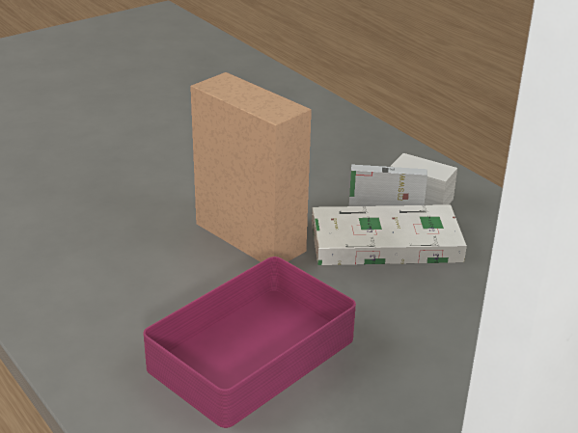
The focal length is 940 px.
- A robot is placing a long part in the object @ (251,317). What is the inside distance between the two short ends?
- Approximately 7.2in.
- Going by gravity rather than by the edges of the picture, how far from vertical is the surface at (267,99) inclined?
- Approximately 90 degrees.
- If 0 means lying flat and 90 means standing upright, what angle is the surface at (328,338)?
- Approximately 90 degrees.
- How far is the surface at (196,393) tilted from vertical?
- Approximately 0 degrees.
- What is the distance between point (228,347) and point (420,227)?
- Approximately 11.5in.
